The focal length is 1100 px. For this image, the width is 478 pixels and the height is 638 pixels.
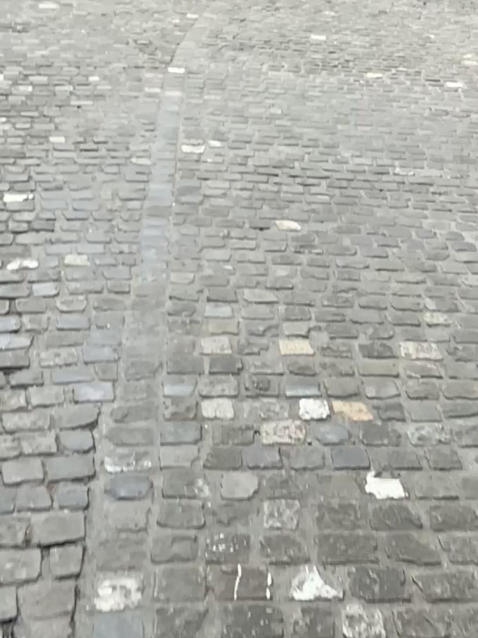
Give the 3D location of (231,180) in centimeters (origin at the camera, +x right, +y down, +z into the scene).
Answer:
(-3, -52, 413)

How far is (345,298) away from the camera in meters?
3.20

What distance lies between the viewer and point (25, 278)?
10.5ft

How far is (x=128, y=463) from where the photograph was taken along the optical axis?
2.36 metres

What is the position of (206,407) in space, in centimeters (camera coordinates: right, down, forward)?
(-8, 20, 259)

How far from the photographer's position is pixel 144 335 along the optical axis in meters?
2.93

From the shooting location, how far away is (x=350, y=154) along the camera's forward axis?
4.52 m

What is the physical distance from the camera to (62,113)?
477cm

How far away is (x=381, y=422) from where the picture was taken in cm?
256

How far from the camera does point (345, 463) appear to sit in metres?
2.39

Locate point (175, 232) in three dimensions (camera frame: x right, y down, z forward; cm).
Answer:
(-21, -29, 361)

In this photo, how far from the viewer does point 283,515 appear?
2.20 metres
